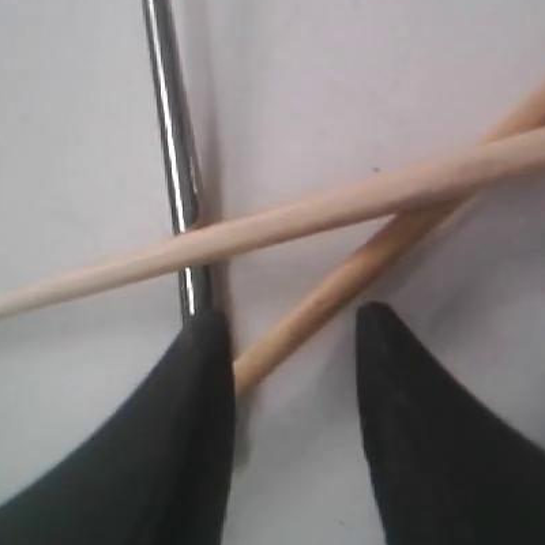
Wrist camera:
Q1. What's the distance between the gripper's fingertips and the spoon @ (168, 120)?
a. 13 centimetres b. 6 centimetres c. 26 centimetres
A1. b

